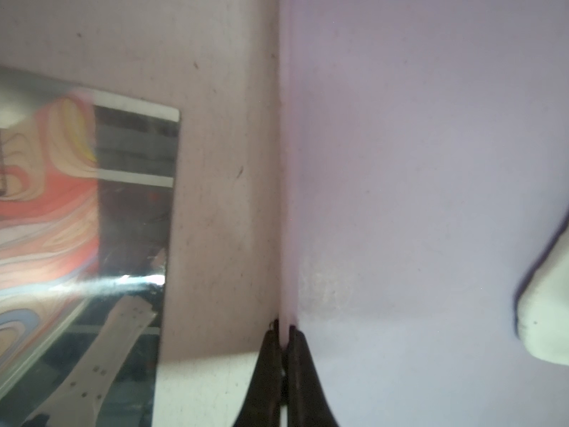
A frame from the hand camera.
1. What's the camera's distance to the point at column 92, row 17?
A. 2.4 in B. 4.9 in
A. 2.4 in
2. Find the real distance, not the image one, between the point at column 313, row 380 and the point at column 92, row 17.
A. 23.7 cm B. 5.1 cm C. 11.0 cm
C. 11.0 cm
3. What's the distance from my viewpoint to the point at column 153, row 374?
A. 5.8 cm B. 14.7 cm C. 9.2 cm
C. 9.2 cm
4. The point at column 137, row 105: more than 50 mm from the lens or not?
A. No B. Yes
B. Yes
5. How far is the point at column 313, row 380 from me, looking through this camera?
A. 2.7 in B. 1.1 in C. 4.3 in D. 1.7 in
A. 2.7 in
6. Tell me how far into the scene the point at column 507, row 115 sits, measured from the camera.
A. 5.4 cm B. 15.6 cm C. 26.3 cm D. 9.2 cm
D. 9.2 cm
